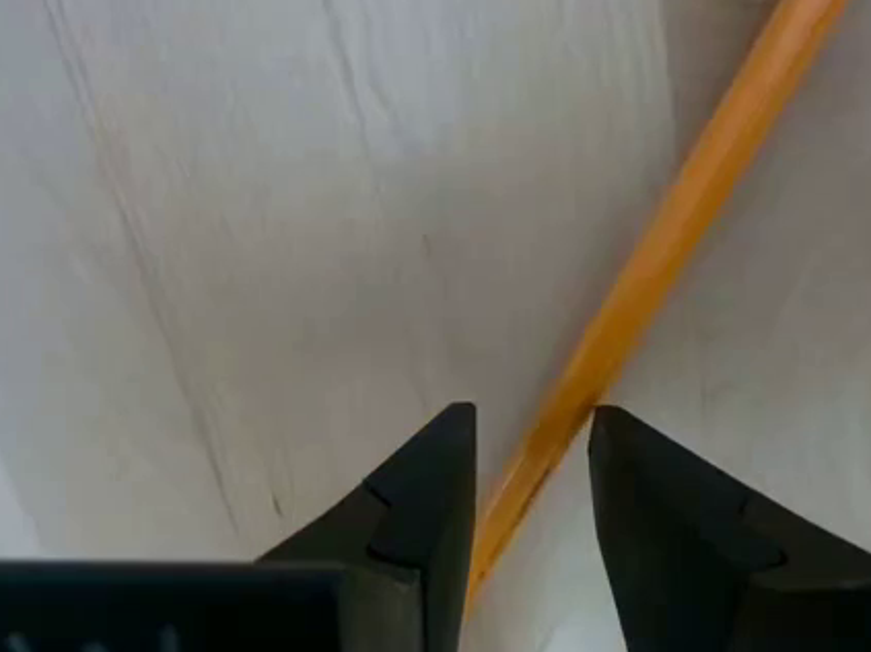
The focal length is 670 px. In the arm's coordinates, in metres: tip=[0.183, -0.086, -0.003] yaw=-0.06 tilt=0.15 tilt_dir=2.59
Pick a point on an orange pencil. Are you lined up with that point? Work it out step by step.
Orange pencil: at (676, 214)
Where the gripper would land: (539, 423)
Offset right in the picture ≈ 0.020 m
Offset up in the picture ≈ 0.036 m
Picture right, in the arm's axes = (cos(yaw), sin(yaw)) = (cos(-0.06), sin(-0.06)) = (0.998, -0.060)
Picture up, in the arm's axes = (-sin(yaw), cos(yaw)) = (0.060, 0.998)
Move = offset right · picture right + offset up · picture up = 0.020 · (0.998, -0.060) + 0.036 · (0.060, 0.998) = (0.022, 0.035) m
Target = tip + move = (0.183, -0.086) + (0.022, 0.035) = (0.205, -0.051) m
Length of the move = √(0.022² + 0.035²) = 0.041 m
Lined up (within 0.02 m)? 0.041 ≥ 0.02, so no
